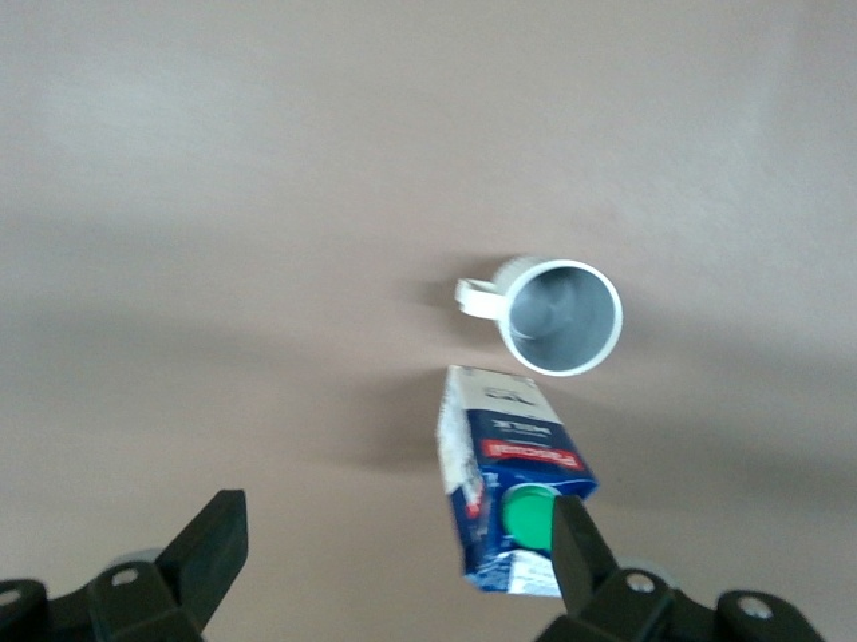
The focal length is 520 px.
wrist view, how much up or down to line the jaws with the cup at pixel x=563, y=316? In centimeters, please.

up 4.6 cm

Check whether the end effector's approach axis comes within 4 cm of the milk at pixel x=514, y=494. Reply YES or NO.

NO

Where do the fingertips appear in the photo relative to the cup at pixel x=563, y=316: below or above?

below

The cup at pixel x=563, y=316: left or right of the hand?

right

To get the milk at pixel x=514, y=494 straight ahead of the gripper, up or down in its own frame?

down

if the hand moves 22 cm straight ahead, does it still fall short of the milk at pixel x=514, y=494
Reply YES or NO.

NO

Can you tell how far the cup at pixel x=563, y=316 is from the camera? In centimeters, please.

44.9 cm

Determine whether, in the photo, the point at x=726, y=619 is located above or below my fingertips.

below

